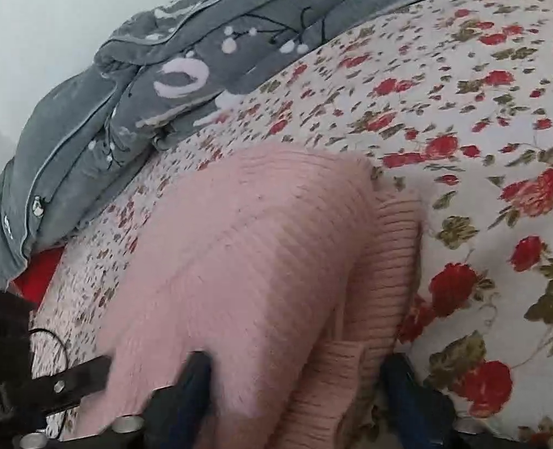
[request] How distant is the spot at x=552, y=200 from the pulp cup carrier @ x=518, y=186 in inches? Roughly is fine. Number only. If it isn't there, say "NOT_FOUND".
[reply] NOT_FOUND
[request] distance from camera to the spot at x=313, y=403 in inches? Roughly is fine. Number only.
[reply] 4
